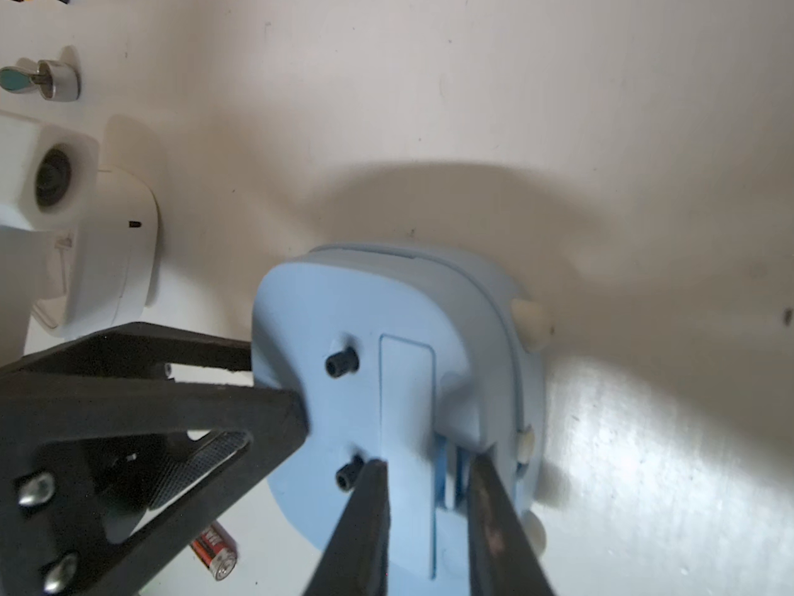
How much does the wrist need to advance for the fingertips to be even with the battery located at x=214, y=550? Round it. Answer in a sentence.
Along where the gripper points, the separation between its tips and the battery located at x=214, y=550 is 8 centimeters.
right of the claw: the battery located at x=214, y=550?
no
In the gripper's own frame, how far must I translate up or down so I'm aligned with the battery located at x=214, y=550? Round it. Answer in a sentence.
The up/down offset of the battery located at x=214, y=550 from the tool axis, in the gripper's frame, is 17 centimeters down.
